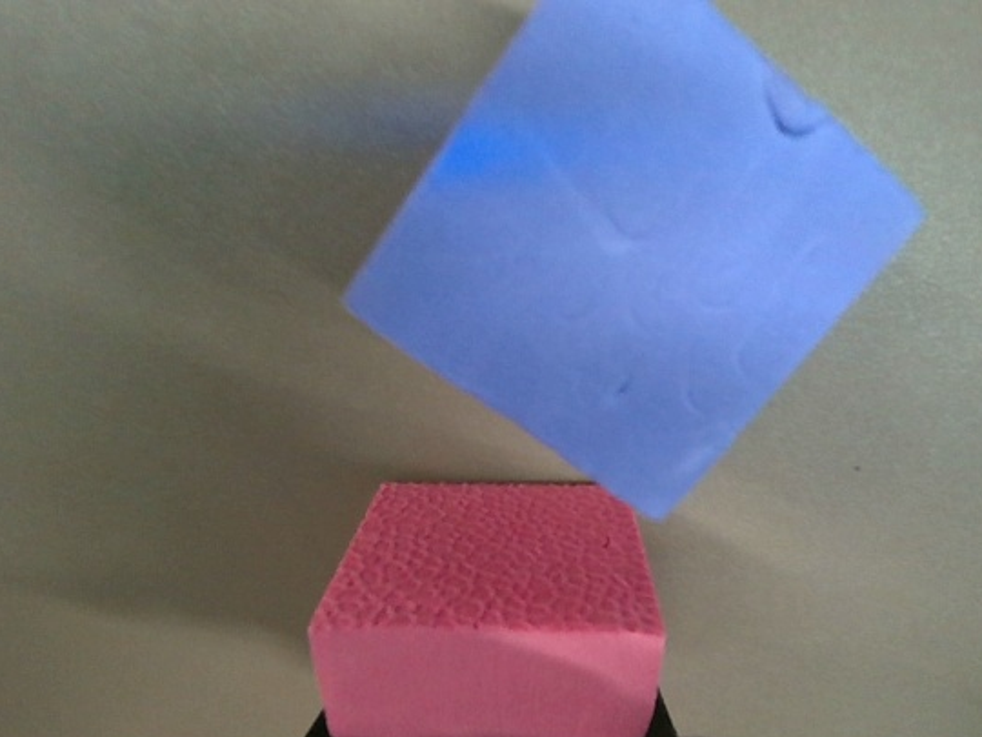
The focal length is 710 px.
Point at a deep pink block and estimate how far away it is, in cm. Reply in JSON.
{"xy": [488, 628], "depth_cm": 11.1}
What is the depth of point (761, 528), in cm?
17.5
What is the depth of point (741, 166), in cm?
9.2
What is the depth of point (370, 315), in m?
0.10
